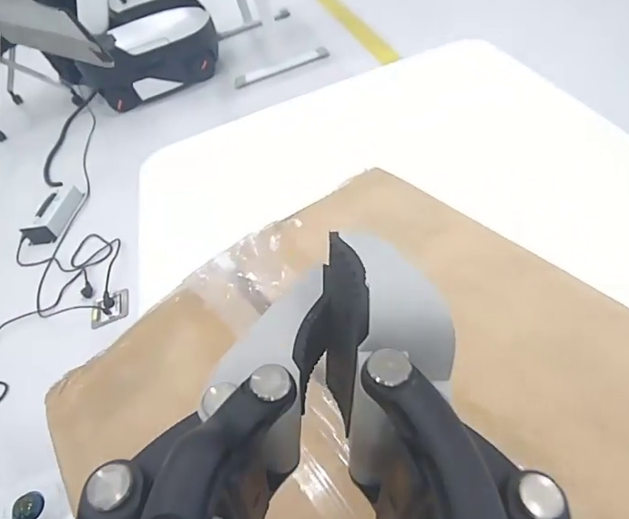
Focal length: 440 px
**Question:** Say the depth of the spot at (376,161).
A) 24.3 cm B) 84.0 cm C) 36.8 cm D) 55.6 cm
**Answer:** D) 55.6 cm

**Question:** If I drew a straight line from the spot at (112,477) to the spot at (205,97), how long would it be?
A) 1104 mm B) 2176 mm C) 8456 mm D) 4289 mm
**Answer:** B) 2176 mm

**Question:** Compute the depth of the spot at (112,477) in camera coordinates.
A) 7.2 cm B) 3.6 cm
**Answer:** A) 7.2 cm

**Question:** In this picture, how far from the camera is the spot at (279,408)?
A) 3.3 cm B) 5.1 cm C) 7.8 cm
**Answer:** C) 7.8 cm

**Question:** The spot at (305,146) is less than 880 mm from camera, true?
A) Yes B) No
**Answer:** A) Yes

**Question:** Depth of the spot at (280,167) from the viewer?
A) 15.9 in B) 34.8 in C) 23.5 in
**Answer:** C) 23.5 in

